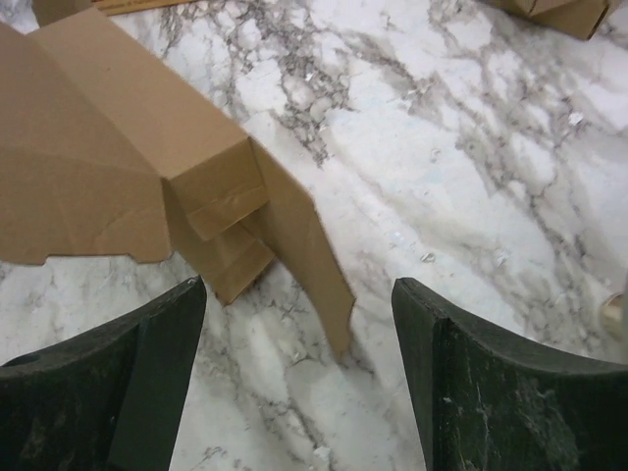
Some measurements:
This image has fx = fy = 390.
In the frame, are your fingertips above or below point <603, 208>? below
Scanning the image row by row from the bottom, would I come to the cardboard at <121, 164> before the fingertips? no
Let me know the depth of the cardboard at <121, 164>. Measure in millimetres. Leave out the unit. 164
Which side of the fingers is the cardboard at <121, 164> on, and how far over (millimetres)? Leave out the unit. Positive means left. +75
